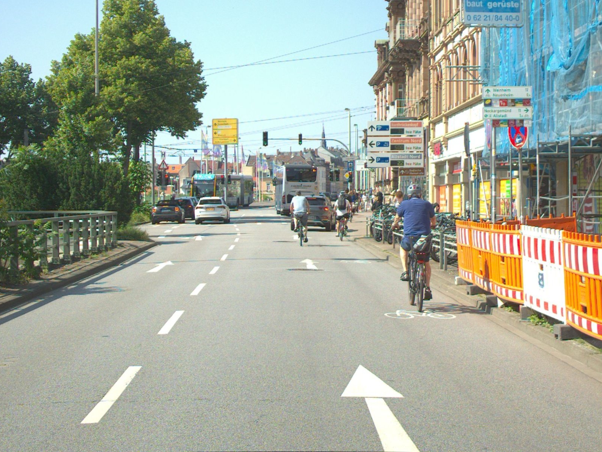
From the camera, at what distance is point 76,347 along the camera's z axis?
13853mm

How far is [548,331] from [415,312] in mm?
3427

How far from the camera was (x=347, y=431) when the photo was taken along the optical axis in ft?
28.4

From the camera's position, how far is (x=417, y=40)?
6960 cm

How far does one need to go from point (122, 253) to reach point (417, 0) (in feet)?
159

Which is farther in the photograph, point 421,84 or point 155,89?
point 421,84

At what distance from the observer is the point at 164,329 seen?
15596 millimetres

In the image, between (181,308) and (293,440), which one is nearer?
(293,440)

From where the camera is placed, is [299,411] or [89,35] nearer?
[299,411]

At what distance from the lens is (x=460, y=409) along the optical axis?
31.8ft

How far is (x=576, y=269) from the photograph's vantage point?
1344cm

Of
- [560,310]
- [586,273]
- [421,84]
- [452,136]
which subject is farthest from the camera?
[421,84]

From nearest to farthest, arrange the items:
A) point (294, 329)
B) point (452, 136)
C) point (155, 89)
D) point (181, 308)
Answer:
point (294, 329) < point (181, 308) < point (452, 136) < point (155, 89)

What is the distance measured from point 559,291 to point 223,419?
6.40m

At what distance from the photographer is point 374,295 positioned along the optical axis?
20.9 meters

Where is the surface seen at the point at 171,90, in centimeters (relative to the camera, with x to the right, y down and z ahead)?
(-728, -759, 7255)

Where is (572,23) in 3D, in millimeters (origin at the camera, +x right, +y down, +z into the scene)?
(5564, -4130, 26484)

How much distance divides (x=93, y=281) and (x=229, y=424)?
17263 millimetres

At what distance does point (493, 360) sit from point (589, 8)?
14.1 m

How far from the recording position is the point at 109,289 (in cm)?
2325

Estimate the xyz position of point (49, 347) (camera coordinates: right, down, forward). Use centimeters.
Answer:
(-270, 130, 1384)

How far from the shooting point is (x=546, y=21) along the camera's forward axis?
29486mm

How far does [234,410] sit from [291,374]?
6.49 feet
